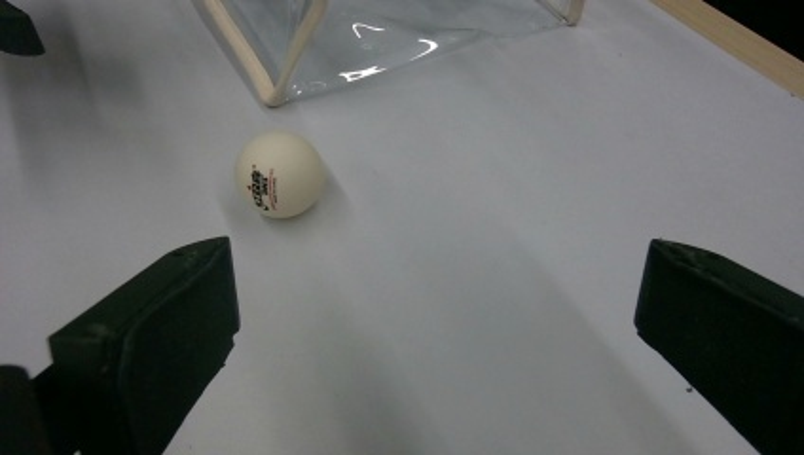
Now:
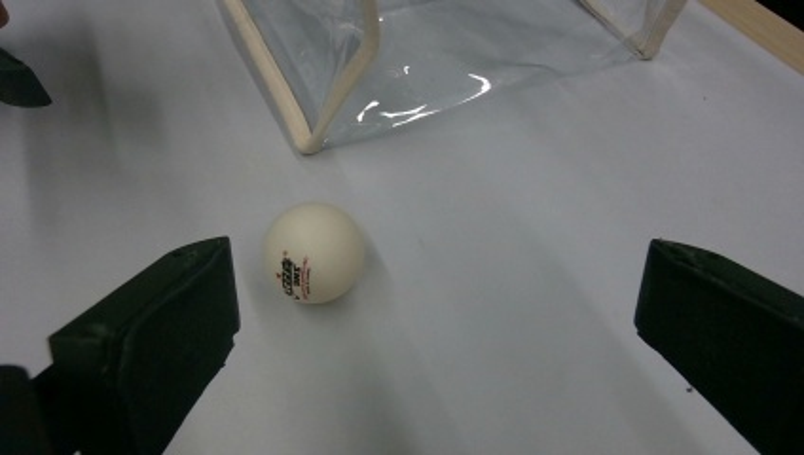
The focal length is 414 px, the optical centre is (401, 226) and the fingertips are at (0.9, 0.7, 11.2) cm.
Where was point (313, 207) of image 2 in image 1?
[278, 133]
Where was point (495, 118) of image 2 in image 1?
[440, 77]
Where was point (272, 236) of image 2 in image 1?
[242, 156]
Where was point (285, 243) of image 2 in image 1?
[254, 160]
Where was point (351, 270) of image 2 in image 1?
[314, 188]
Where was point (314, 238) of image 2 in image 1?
[279, 157]
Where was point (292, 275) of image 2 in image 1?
[261, 185]
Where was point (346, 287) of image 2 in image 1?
[310, 202]
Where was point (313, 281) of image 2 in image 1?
[280, 192]
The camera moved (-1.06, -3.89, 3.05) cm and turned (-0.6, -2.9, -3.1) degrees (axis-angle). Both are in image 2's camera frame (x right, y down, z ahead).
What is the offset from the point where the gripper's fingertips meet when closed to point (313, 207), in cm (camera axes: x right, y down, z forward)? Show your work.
Match in image 1: (278, 133)
Lens distortion: small
With the camera's turn undone = (278, 133) rotated by (0.6, 2.9, 3.1) degrees = (305, 124)
Parallax in y = 124 - 207 = -83 px
Pixels from centre = 124 - 226 = -102 px
Depth = (focal length * move down - pixels from centre * move ahead) / parallax = (414 * (-3.89) - (-102) * 3.05) / (-83) = (-1610.46 - (-311.1)) / (-83) = -1299.36 / (-83) = 15.7 cm
Right of the camera = (x - centre x) * depth / focal length = (313 - 401) * 15.7 / 414 = -3.3 cm
Down from the camera = (y - centre y) * depth / focal length = (207 - 226) * 15.7 / 414 = -0.7 cm
From the fingertips = (right, down, depth) - fingertips = (-3.3, -0.7, 15.7) - (0.9, 0.7, 11.2) = (-4.2, -1.4, 4.5) cm
Between the fingers? no
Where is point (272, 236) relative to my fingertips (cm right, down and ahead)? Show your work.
Match in image 1: (242, 156)
Lens distortion: small
With the camera's turn undone = (242, 156) rotated by (0.6, 2.9, 3.1) degrees = (269, 145)
Parallax in y = 145 - 236 = -91 px
Pixels from centre = 145 - 226 = -81 px
Depth = (focal length * move down - pixels from centre * move ahead) / parallax = (414 * (-3.89) - (-81) * 3.05) / (-91) = (-1610.46 - (-247.05)) / (-91) = -1363.41 / (-91) = 15.0 cm
Right of the camera = (x - centre x) * depth / focal length = (272 - 401) * 15.0 / 414 = -4.7 cm
Down from the camera = (y - centre y) * depth / focal length = (236 - 226) * 15.0 / 414 = 0.4 cm
From the fingertips = (right, down, depth) - fingertips = (-4.7, 0.4, 15.0) - (0.9, 0.7, 11.2) = (-5.6, -0.3, 3.8) cm
Between the fingers? no
